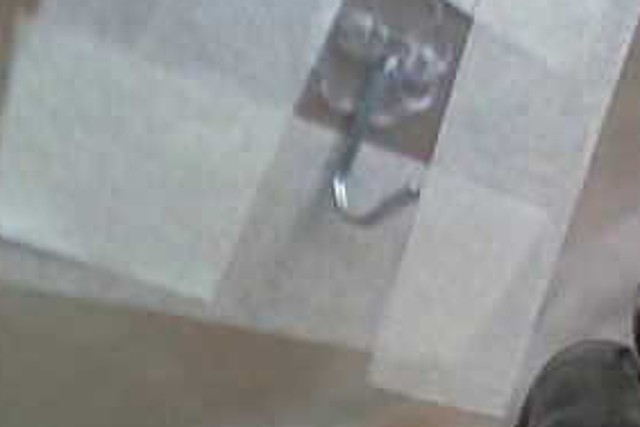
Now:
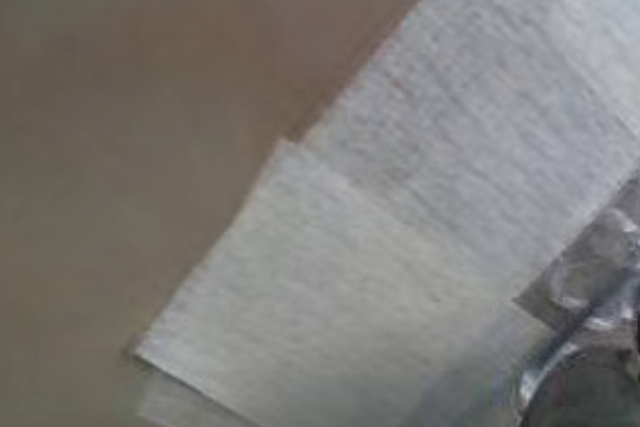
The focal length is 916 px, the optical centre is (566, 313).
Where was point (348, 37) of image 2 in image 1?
out of view
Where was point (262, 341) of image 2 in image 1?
[77, 194]
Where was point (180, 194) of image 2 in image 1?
out of view
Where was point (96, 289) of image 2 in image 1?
out of view
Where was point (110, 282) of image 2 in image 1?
out of view
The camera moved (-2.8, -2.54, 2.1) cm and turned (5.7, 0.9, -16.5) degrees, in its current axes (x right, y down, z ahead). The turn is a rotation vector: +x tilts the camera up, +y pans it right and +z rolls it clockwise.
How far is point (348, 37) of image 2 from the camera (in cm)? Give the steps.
Match in image 1: out of view, so can't triangulate
Depth ≈ 9.2 cm
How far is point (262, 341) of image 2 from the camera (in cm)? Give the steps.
Match in image 1: (77, 194)
Lens distortion: small
Without the rotation = (77, 194) rotated by (-5.7, -0.9, 16.5) degrees = (107, 149)
Shift in y = 149 − 341 = -192 px
Pixels from centre = 149 − 313 = -164 px
Depth = (focal length × move down − pixels from centre × move ahead) / shift = (916 × (-2.54) − (-164) × 2.1) / (-192) = (-2326.64 − (-344.4)) / (-192) = -1982.24 / (-192) = 10.3 cm
